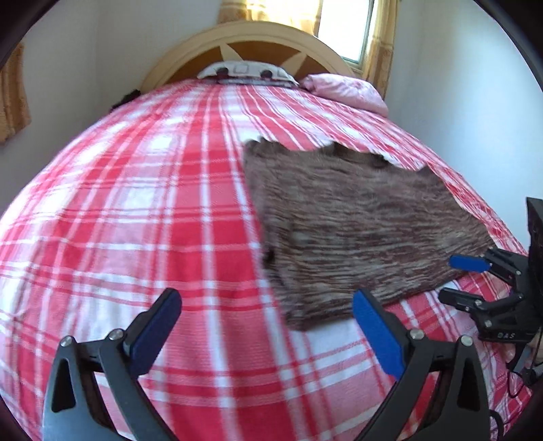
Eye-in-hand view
**What's the distance from my viewpoint to the spot at (340, 361)? [millimetres] No need to be exact.**
about 118 millimetres

**What's the distance to the spot at (139, 326) from the camera position? [millimetres] No need to be exact.**
about 70 millimetres

**how far the spot at (217, 212) from the spot at (146, 390)
[millimetres] No need to be exact.**
about 178 millimetres

**Compute the depth of the spot at (168, 381) in camera coordinates. [millimetres] No need to be exact.**
about 95 millimetres

**Say which is nearer to the lens: the spot at (146, 390) or the spot at (376, 99).**
the spot at (146, 390)

**How far would I have to move to get from the spot at (226, 389) to the spot at (376, 99) in a straight line? [millimetres] No need to be exact.**
about 1624 millimetres

**Estimate the true distance between the spot at (340, 361) and the spot at (139, 326). [millimetres] No need to be exact.**
about 127 millimetres

**The spot at (226, 389) is how far from the camera? [millimetres] No need to be exact.**
about 99 millimetres

